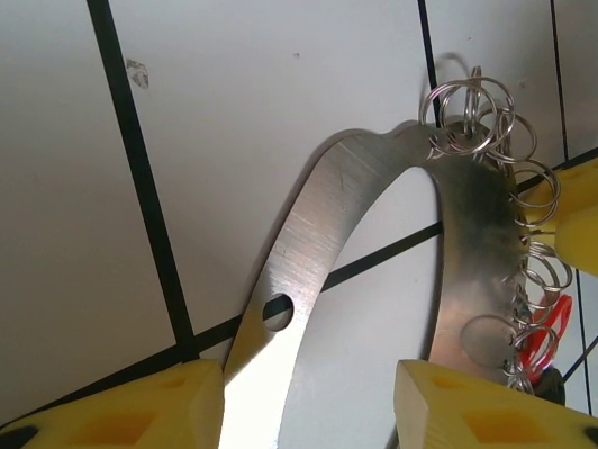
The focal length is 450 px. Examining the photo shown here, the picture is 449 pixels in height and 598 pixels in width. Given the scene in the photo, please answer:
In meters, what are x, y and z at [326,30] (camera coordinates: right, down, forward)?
(0.007, -0.050, 0.114)

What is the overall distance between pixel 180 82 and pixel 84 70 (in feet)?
0.06

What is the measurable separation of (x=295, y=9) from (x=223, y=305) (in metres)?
0.07

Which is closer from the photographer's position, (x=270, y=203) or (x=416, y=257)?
(x=270, y=203)

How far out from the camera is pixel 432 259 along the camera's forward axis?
0.14 metres

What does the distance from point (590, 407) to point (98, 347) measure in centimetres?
26.0

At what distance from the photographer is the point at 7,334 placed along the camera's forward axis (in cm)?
7.3

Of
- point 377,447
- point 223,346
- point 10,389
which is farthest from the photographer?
point 377,447

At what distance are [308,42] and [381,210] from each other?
5.1 centimetres

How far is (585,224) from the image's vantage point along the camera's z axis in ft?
0.46

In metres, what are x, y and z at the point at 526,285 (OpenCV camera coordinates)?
(0.095, 0.025, 0.183)

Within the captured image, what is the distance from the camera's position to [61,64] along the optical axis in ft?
0.25

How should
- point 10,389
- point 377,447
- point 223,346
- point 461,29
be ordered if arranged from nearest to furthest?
1. point 10,389
2. point 223,346
3. point 377,447
4. point 461,29

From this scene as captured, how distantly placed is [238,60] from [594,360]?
9.83 inches

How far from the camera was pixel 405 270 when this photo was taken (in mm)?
137

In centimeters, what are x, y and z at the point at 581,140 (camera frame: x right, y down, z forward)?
(14.4, -4.3, 22.2)

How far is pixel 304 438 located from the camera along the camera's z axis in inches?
4.48

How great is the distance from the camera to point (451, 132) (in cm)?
14.8

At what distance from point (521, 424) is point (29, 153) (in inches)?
3.61

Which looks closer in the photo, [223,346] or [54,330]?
[54,330]

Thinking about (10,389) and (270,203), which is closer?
(10,389)

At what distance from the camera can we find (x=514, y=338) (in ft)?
0.57

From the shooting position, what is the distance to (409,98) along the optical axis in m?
0.14
